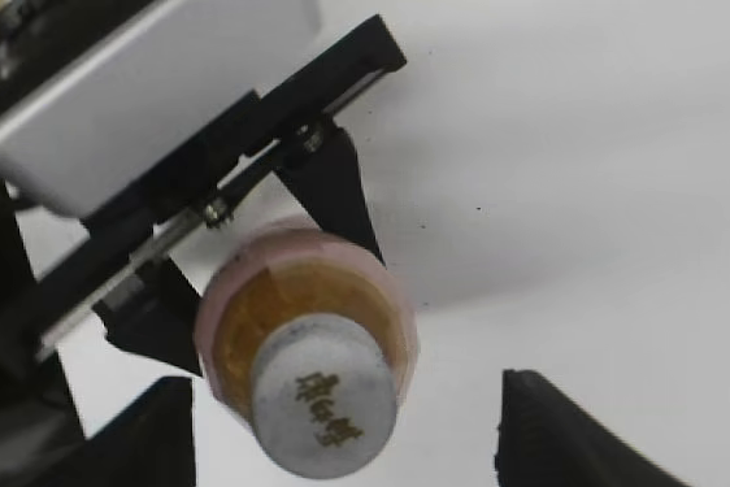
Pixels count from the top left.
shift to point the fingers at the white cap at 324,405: left by 0.5 centimeters, up by 0.8 centimeters
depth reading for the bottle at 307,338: 11.2 centimeters
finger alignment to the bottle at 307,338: left by 0.8 centimeters, up by 1.9 centimeters
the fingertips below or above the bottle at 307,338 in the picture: below
